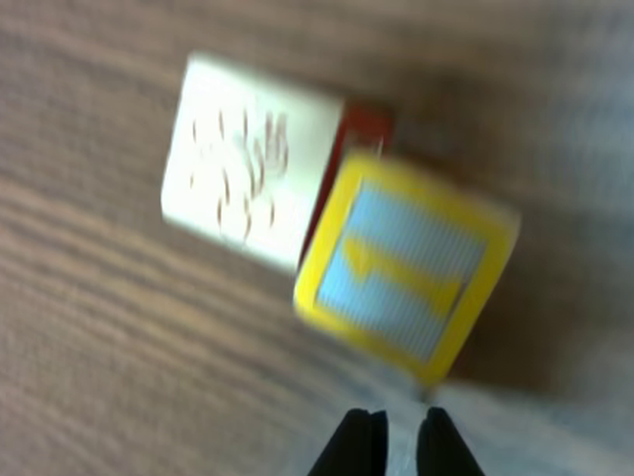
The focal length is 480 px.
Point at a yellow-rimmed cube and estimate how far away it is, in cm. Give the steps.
Pixel: (415, 238)
Endpoints: (363, 348), (439, 181)
Apparent span = sqrt((439 - 363)**2 + (348 - 181)**2) = 183 px
Actual span ~ 3.0 cm
Depth = focal length * actual span / apparent span = 480 * 3.0 / 183 = 7.9 cm
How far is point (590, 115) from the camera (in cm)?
9.4
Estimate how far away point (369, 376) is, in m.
0.117
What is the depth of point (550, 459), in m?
0.107
